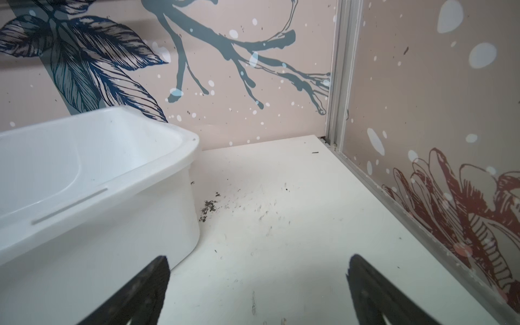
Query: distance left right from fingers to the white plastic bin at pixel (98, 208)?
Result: 0.10 m to the left
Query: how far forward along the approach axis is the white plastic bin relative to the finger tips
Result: around 0.03 m
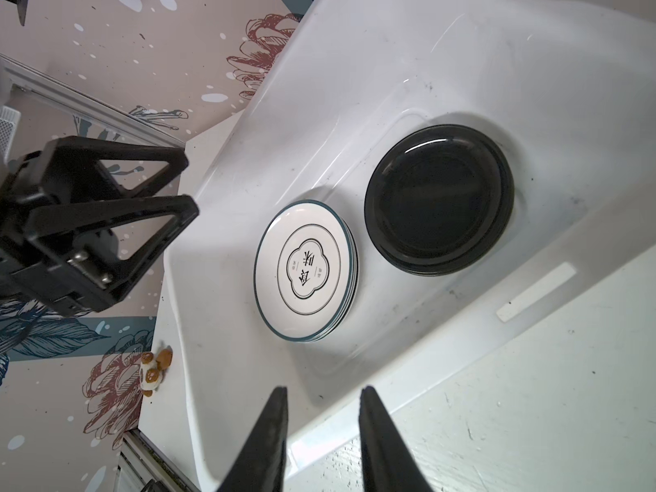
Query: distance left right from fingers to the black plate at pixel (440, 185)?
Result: 0.13 m to the right
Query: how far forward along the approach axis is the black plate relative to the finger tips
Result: around 0.23 m
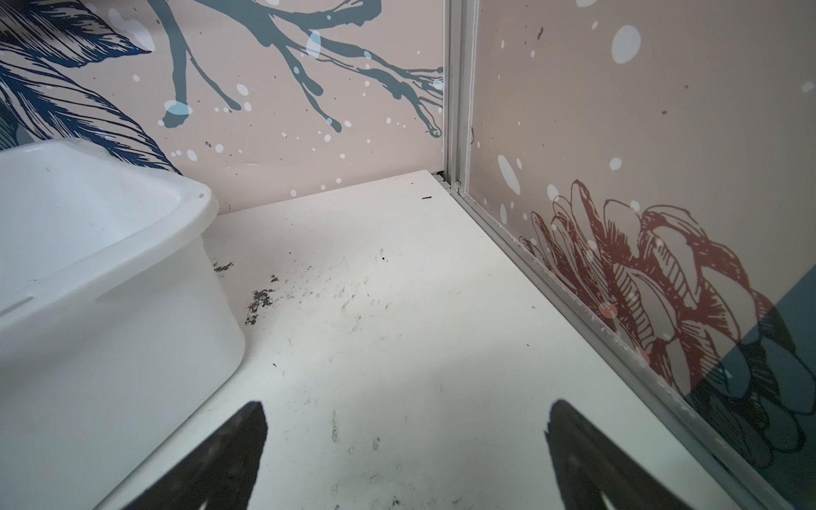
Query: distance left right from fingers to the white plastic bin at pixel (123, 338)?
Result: 0.15 m to the left
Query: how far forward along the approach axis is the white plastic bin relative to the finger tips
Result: around 0.05 m
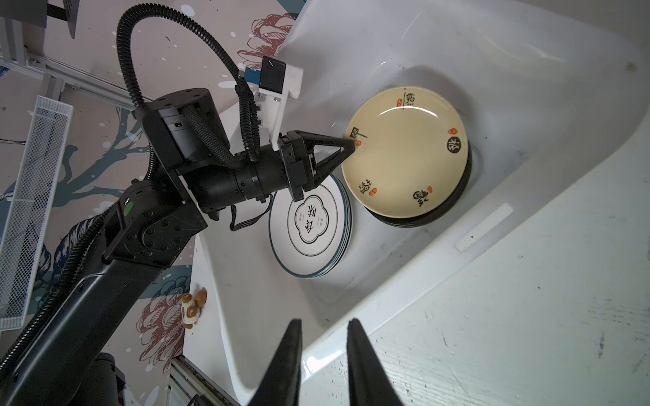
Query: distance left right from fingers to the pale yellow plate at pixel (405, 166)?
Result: 0.11 m to the right
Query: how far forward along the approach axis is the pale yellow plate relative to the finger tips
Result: around 0.22 m
